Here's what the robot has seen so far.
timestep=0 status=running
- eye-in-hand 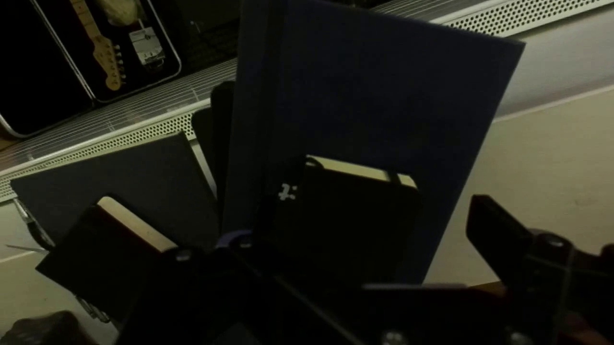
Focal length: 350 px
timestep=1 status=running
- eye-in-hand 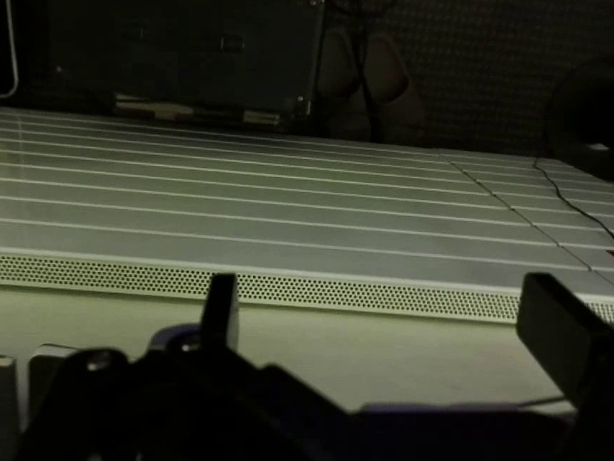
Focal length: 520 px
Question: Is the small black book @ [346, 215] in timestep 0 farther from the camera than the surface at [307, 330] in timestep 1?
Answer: No.

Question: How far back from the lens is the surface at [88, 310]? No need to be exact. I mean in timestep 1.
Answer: 0.50 meters.

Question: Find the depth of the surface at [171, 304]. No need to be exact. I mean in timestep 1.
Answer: 0.53 meters.

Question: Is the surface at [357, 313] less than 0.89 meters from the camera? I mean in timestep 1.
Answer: Yes.

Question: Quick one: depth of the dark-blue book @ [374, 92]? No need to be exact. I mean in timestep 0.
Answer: 0.18 meters.

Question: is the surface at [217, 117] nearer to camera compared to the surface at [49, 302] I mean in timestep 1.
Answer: No.

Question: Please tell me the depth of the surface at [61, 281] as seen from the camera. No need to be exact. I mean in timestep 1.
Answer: 0.50 meters.

